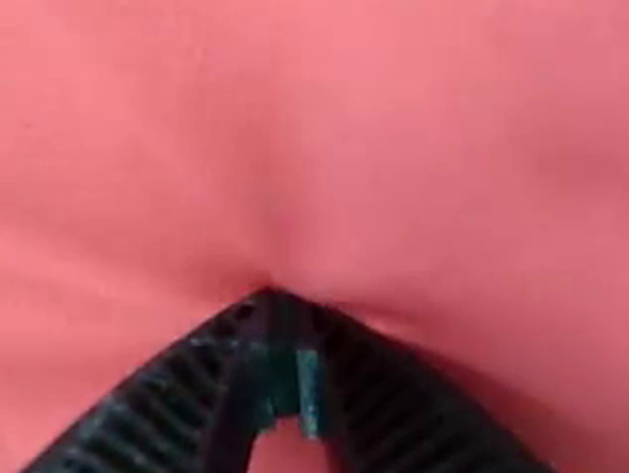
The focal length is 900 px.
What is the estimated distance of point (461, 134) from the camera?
106mm

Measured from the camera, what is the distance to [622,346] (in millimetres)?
115

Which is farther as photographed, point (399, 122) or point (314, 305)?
point (314, 305)

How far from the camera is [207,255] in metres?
0.131

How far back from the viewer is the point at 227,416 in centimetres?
10.8

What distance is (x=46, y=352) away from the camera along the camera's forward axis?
14.8 cm

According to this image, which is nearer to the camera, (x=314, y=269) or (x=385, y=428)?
(x=385, y=428)

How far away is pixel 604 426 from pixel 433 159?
0.045 metres

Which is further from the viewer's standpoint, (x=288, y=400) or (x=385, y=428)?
(x=288, y=400)

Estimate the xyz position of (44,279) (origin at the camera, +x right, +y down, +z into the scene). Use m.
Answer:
(-0.042, 0.007, 0.141)

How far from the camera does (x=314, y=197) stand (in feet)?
0.385

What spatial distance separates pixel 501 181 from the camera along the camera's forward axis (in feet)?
0.354

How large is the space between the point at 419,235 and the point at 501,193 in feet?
0.040

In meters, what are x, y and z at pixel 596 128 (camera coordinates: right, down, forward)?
(0.031, -0.012, 0.100)

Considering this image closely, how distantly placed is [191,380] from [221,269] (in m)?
0.025

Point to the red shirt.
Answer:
(296, 22)

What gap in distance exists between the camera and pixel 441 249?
11.6 centimetres
